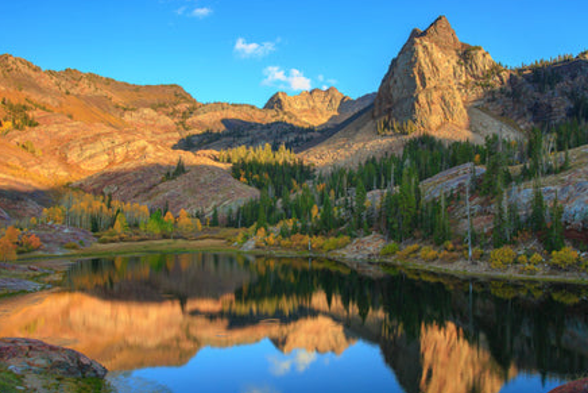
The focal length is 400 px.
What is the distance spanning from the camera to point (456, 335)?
34387 millimetres

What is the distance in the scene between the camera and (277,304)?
51528 mm

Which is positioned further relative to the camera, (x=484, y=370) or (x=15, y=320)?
(x=15, y=320)

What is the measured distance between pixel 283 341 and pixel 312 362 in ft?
20.8

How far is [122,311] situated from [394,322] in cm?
3171

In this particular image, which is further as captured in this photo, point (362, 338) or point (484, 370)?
point (362, 338)

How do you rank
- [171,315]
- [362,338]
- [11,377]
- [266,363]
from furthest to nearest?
[171,315], [362,338], [266,363], [11,377]

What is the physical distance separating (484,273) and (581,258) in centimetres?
1428

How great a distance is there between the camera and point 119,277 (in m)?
75.1

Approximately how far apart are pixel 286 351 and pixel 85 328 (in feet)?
69.7

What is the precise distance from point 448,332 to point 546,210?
4709 cm

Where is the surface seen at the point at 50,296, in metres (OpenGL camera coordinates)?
(-32.40, -13.56, -55.87)

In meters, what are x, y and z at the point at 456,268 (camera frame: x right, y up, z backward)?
(30.01, -13.25, -71.24)

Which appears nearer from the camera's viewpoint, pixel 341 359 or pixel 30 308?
pixel 341 359

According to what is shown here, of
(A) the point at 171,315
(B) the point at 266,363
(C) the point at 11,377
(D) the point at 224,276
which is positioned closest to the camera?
(C) the point at 11,377

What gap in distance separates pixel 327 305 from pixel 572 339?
2663cm

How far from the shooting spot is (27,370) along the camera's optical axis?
975 inches

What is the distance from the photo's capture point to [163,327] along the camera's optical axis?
137 feet

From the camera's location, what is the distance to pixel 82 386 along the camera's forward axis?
80.4 feet

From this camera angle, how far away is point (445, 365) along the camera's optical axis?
1093 inches

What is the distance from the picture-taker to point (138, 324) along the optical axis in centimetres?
4288

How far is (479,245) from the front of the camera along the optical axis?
239 ft

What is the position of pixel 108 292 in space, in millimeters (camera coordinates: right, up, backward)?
(-26648, -14056, -59792)
